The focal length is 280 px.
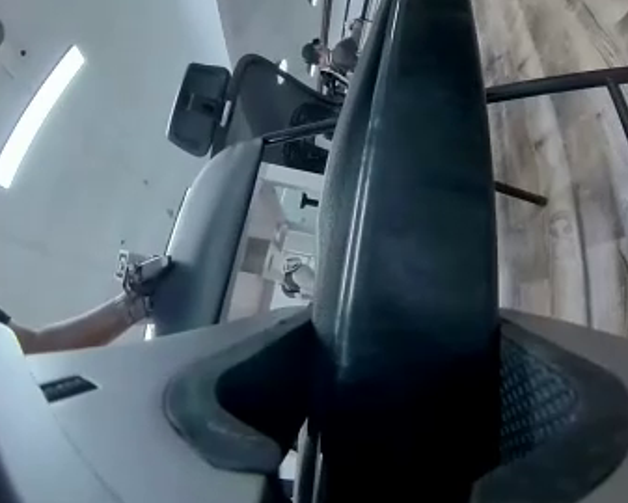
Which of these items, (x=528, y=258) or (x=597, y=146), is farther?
(x=528, y=258)

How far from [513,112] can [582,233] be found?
1.510 feet

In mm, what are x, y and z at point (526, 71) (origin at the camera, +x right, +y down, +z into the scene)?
(592, -489, 531)

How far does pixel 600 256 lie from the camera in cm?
33.8

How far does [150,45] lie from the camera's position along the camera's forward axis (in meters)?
2.91

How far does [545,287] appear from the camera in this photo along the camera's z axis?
48.9cm

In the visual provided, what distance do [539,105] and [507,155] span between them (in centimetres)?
18.7

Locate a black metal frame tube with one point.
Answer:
[600, 79]

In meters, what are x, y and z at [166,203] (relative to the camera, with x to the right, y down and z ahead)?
(-2.604, -0.709, 4.920)

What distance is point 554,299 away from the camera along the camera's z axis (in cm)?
45.8

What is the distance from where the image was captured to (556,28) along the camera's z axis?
1.237 ft

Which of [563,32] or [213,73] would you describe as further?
[213,73]

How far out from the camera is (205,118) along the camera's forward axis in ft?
3.03

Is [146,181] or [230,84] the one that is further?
[146,181]

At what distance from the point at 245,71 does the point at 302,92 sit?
247 millimetres

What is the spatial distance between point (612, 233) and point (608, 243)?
18mm

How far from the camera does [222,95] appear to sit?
0.92 m

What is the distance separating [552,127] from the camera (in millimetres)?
451
